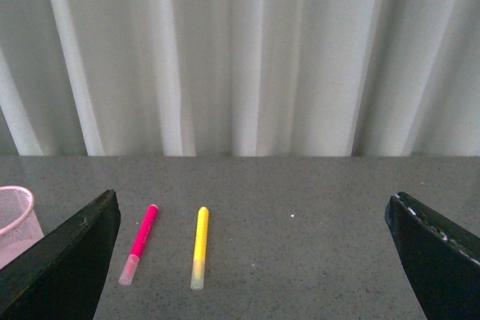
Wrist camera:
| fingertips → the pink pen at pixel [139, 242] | 393 mm |
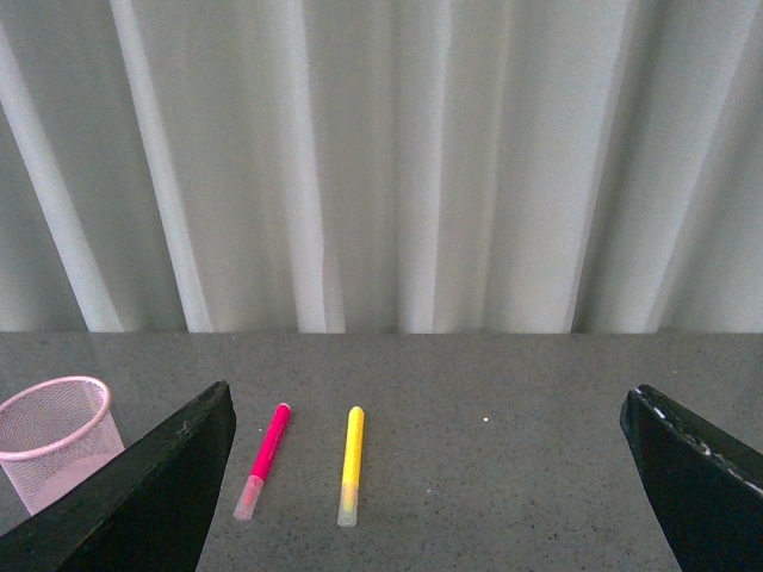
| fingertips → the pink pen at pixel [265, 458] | 393 mm |
